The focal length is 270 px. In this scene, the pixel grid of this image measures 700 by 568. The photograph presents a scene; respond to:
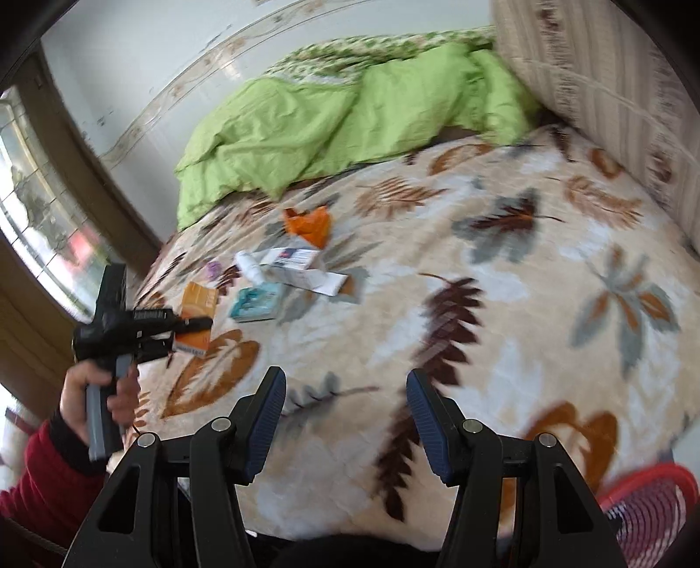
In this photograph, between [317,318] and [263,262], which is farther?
[263,262]

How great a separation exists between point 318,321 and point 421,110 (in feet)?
1.676

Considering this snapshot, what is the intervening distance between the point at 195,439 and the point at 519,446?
0.336 ft

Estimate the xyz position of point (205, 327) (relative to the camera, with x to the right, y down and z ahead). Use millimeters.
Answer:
(-172, 32, 298)

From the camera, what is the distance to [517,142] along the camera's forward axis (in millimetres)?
391

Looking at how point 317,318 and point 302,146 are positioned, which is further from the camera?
point 302,146

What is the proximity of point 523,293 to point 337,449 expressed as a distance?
0.220 m

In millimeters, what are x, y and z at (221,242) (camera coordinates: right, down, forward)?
(-292, -140, 577)

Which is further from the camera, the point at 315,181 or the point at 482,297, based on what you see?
the point at 315,181

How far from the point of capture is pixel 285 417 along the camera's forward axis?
23.2 centimetres

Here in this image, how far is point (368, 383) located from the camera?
0.741 ft

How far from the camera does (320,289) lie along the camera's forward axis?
33.9 cm

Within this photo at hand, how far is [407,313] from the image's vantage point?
0.855 feet

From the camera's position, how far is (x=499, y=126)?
1.273 feet

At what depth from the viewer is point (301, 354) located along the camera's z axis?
0.915 ft

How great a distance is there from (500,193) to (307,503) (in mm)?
441

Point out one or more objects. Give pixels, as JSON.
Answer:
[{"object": "red sleeve", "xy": [40, 476]}]

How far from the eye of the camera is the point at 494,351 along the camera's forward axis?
7.68 inches
